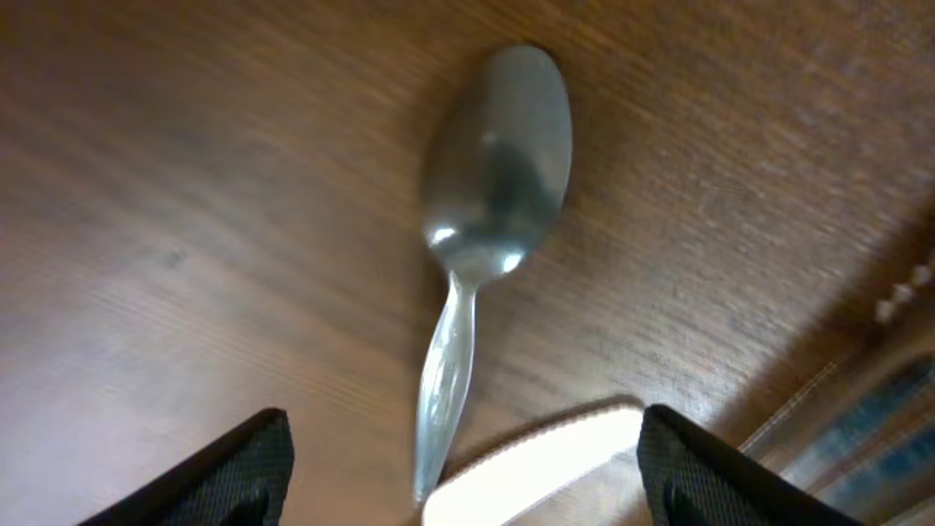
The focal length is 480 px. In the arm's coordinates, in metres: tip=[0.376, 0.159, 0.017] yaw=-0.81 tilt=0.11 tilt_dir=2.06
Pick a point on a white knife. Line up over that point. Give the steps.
White knife: at (541, 462)
Going straight down, the gripper lands at: (477, 352)
Offset right in the picture ≈ 0.019 m
Offset up in the picture ≈ -0.036 m
Picture right, in the arm's axes = (cos(yaw), sin(yaw)) = (cos(-0.81), sin(-0.81)) = (0.689, -0.724)
Picture up, in the arm's axes = (-sin(yaw), cos(yaw)) = (0.724, 0.689)
Move = offset right * picture right + offset up * picture up = 0.019 * (0.689, -0.724) + (-0.036) * (0.724, 0.689) = (-0.013, -0.039) m
Goal = tip + move = (0.376, 0.159) + (-0.013, -0.039) = (0.363, 0.120) m
Distance to move = sqrt((-0.013)^2 + (-0.039)^2) = 0.041 m
Lined up before the move (within 0.02 m)? 0.041 >= 0.02, so no
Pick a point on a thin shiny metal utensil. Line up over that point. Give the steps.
Thin shiny metal utensil: at (498, 167)
Going straight down, the gripper lands at: (477, 352)
Offset right in the picture ≈ 0.004 m
Offset up in the picture ≈ 0.049 m
Picture right, in the arm's axes = (cos(yaw), sin(yaw)) = (cos(-0.81), sin(-0.81)) = (0.689, -0.724)
Picture up, in the arm's axes = (-sin(yaw), cos(yaw)) = (0.724, 0.689)
Move = offset right * picture right + offset up * picture up = 0.004 * (0.689, -0.724) + 0.049 * (0.724, 0.689) = (0.038, 0.031) m
Goal = tip + move = (0.376, 0.159) + (0.038, 0.031) = (0.414, 0.190) m
Distance to move = sqrt(0.038^2 + 0.031^2) = 0.049 m
Lined up before the move (within 0.02 m)? 0.049 >= 0.02, so no
